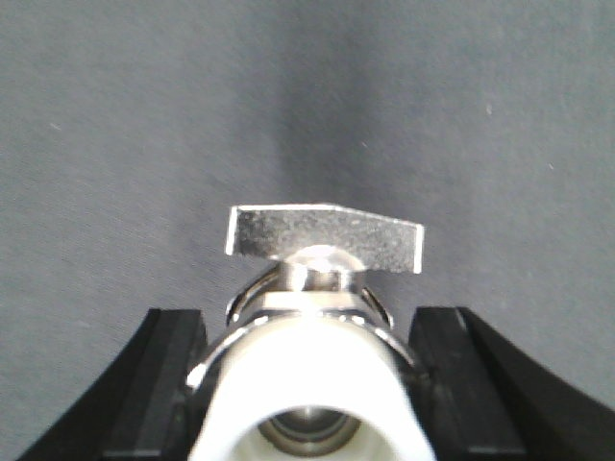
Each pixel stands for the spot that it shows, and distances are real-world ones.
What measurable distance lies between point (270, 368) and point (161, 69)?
260 mm

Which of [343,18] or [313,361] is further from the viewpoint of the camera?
[343,18]

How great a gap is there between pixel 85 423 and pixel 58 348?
257 millimetres

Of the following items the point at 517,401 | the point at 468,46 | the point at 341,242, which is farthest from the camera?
the point at 468,46

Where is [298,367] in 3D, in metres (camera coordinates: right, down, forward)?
(-0.001, 0.027, 0.086)

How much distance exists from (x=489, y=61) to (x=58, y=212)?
0.916ft

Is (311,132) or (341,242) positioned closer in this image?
(341,242)

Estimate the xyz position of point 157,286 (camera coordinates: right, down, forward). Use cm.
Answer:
(-9.2, 4.4, 29.3)

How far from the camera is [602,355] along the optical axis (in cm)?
26.7

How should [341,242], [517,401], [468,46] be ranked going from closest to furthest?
[517,401] < [341,242] < [468,46]

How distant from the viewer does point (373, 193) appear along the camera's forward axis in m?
0.282

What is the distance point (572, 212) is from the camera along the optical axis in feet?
0.901

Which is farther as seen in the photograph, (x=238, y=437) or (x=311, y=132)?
(x=311, y=132)

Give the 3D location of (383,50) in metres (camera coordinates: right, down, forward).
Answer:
(0.047, -0.101, 0.291)

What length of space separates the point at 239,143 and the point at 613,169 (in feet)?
0.720

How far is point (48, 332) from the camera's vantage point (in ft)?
0.972

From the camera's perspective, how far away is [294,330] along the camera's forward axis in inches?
3.68

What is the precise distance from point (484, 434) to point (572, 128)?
256mm

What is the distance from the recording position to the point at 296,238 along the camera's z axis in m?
0.116

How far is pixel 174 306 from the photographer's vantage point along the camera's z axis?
291 millimetres

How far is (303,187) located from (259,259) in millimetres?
51

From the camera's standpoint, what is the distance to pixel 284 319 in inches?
3.83

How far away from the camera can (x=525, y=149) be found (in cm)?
27.9
